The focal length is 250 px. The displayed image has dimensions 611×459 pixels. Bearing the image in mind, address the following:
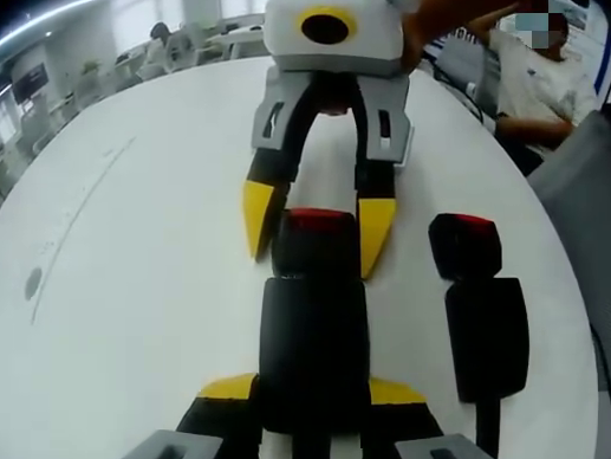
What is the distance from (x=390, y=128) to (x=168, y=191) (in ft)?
0.623

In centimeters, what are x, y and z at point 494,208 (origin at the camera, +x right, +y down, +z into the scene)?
(19.2, -2.8, 20.4)

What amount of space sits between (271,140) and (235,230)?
68 millimetres

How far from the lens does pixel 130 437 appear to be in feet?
0.264

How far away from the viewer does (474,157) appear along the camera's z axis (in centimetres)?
26.3

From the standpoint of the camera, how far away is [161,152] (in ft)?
0.830

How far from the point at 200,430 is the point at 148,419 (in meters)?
0.079

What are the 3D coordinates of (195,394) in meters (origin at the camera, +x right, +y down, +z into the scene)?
(-0.060, 0.086, 0.105)

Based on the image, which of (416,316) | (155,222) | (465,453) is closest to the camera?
(465,453)

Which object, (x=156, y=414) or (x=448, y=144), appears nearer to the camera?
(x=156, y=414)

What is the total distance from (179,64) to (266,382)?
2.594 metres

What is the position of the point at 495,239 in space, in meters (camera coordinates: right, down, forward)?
(0.131, 0.002, 0.138)

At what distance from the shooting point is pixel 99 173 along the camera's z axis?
24.0 centimetres

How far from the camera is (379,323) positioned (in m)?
0.134

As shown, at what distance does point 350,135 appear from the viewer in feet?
0.869

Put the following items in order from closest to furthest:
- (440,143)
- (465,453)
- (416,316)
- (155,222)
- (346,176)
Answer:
(465,453) < (416,316) < (155,222) < (346,176) < (440,143)

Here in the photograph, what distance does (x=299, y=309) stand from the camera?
0.111 m

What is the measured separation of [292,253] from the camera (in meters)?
0.138

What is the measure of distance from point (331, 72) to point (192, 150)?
173 mm

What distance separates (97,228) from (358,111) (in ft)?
0.802

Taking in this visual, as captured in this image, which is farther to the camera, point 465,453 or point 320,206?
point 320,206

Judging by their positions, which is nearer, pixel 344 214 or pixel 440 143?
pixel 344 214

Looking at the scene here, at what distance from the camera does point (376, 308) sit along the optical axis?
14.0 cm
